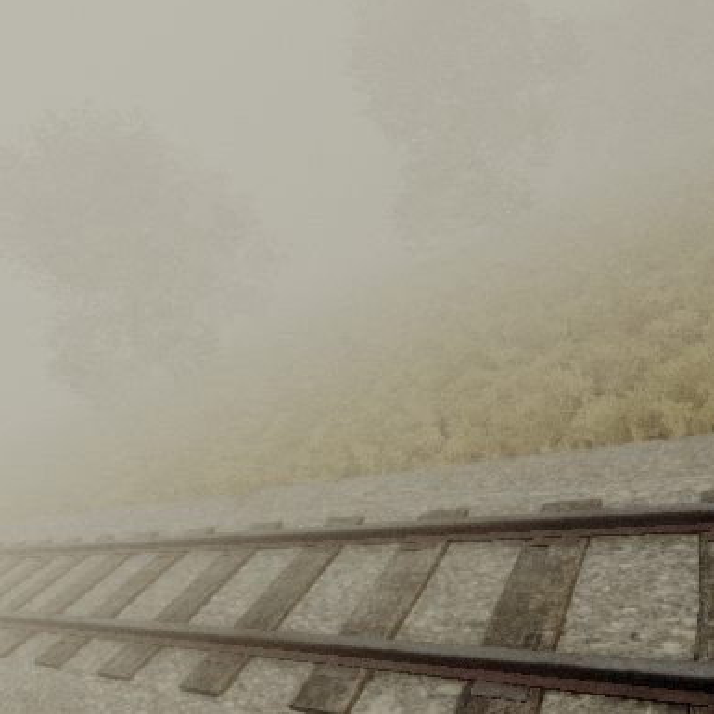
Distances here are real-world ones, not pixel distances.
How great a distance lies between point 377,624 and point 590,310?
338 inches

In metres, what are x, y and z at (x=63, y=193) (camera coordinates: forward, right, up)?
(24.73, -11.96, 6.70)

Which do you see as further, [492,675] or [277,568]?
[277,568]

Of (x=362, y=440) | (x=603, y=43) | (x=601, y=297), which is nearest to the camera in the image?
(x=362, y=440)

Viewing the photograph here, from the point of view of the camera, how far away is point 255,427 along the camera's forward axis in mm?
14354

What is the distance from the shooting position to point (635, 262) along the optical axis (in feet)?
46.2

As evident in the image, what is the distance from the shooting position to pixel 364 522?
7.01 meters

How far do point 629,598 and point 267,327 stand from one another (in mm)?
32197

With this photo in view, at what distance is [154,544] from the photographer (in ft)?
28.7

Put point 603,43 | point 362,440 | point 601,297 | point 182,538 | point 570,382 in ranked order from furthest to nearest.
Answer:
point 603,43 → point 601,297 → point 362,440 → point 570,382 → point 182,538

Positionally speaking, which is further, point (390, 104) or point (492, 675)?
point (390, 104)

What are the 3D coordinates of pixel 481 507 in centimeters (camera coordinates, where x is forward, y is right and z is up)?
(622, 132, -158)

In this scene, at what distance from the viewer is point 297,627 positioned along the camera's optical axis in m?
5.59

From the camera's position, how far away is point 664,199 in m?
22.4

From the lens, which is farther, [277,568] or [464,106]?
[464,106]

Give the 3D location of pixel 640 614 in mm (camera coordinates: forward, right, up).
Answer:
(4014, 1946, -1763)

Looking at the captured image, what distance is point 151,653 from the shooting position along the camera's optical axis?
6158 millimetres

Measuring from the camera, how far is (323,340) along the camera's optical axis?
22410mm

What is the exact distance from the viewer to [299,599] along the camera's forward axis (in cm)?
599

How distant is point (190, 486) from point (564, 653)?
9.90 m

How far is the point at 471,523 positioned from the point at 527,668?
1.79 meters
